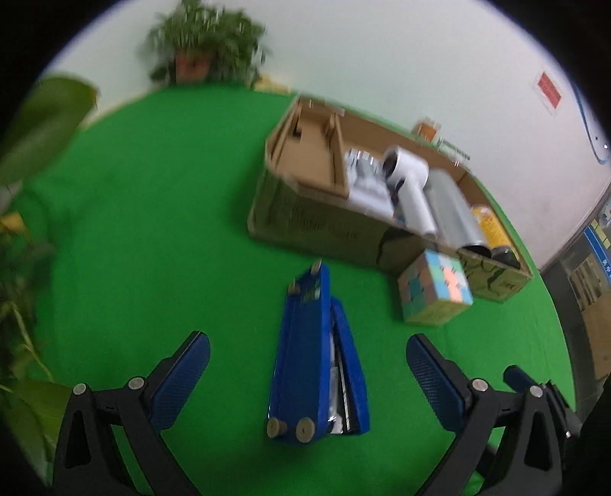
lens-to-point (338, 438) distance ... 14.3 cm.
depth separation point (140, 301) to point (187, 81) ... 44.0 cm.
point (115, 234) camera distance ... 18.3 cm.
